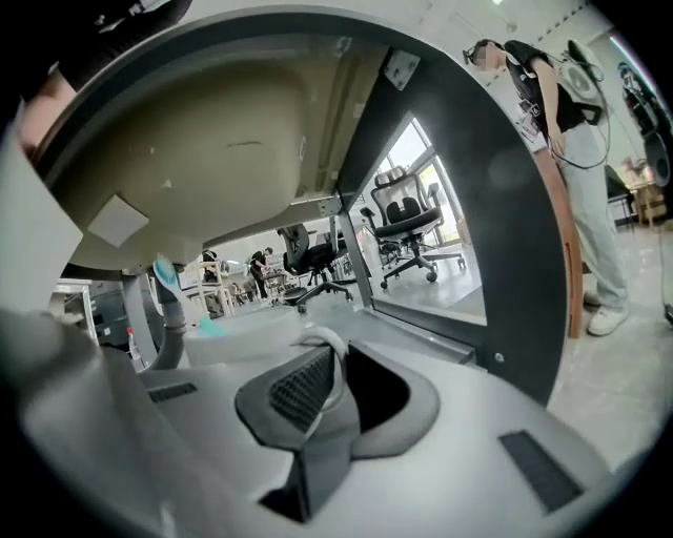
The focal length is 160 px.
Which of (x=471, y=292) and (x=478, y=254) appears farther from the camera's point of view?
(x=471, y=292)

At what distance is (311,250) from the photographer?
1095 millimetres

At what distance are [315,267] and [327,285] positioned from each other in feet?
0.61

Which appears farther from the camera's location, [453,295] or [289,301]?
[289,301]

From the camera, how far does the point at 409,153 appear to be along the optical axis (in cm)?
386.0

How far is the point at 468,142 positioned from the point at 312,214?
1.297ft

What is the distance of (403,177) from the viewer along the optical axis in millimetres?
1414

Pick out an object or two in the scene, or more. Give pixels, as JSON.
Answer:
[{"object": "sink", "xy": [199, 148]}]

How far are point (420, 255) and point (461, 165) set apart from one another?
116.6 centimetres

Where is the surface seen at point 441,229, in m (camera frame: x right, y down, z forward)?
(2.631, -0.944, 3.844)

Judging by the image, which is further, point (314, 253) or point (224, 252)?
point (224, 252)

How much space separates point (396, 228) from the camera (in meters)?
1.03

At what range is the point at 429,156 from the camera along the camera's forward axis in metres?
3.27

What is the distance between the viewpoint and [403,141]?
385.9 centimetres

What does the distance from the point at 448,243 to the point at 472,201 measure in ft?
14.86

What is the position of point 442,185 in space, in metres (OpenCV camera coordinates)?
(2.448, -1.968, 3.333)

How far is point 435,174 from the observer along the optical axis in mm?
3395

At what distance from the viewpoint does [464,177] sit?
99mm
